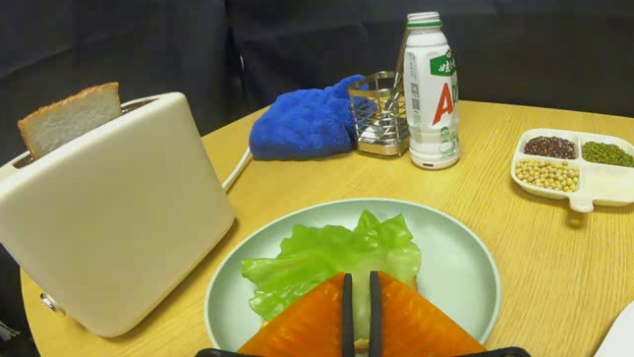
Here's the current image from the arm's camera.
**With sorted(objs, key=lambda o: o.x), would the plate seen at (457, 280) appear after or before a detection at the image's centre column?**
after

**In a depth map where nearer surfaces are rendered brighter, which of the white bottle seen at (431, 90) or the white toaster seen at (107, 213) would appear darker?**
the white bottle

**If the white toaster seen at (107, 213) slid steadily rightward across the picture while the white bottle seen at (431, 90) stayed put, would their side-to-side gap shrink at first?**
yes

**If this photo were turned upside down, which would then appear higher in it: the white toaster seen at (107, 213) or the white bottle seen at (431, 90)?**
the white toaster

**If the picture were rotated 90 degrees to the right, would the white bottle seen at (431, 90) sit above or below the white toaster seen at (107, 213)?**
below

